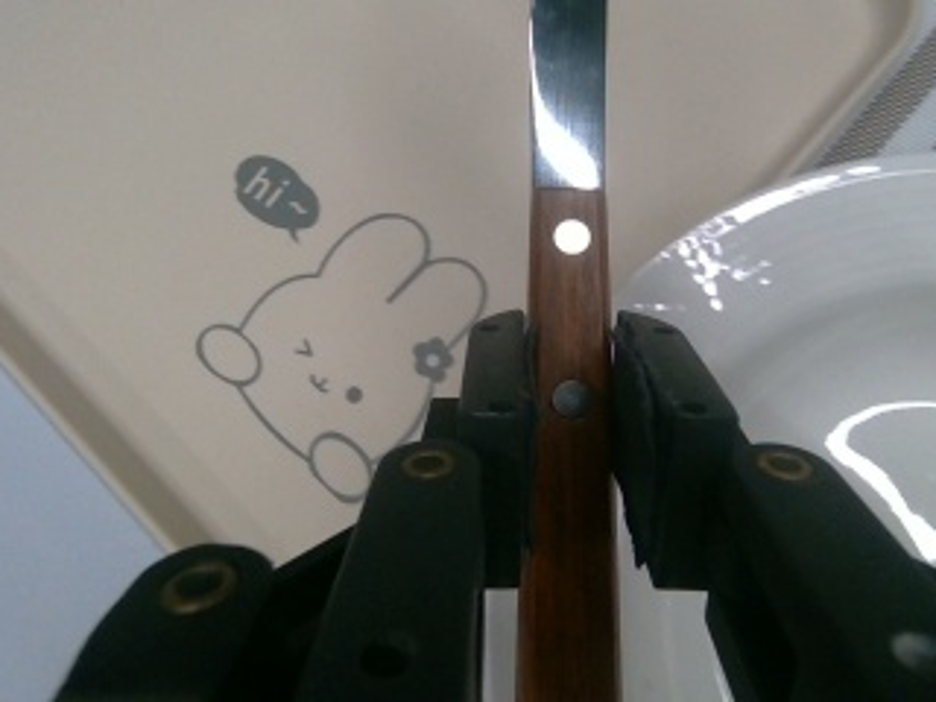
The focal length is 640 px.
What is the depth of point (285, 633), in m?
0.063
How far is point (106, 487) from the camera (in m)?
0.176
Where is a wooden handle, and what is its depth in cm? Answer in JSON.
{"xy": [568, 630], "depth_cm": 8.8}
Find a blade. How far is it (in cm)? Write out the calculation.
Pixel: (574, 162)
Edges: (533, 95), (604, 95)
Span in pixels = 604 - 533 = 71 px
Actual span ≈ 1.1 cm
Distance from the camera = focal length × actual span / span in pixels = 640 × 1.1 / 71 = 9.9 cm
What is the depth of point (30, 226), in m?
0.194
